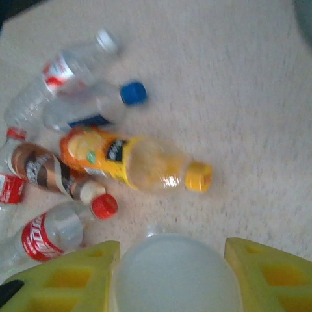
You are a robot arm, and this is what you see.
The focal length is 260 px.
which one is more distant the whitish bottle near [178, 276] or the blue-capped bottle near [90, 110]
the blue-capped bottle
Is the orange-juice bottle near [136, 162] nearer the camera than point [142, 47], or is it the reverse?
the orange-juice bottle near [136, 162]
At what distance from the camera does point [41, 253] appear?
around 324 millimeters
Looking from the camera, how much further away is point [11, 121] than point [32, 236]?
around 112 millimeters
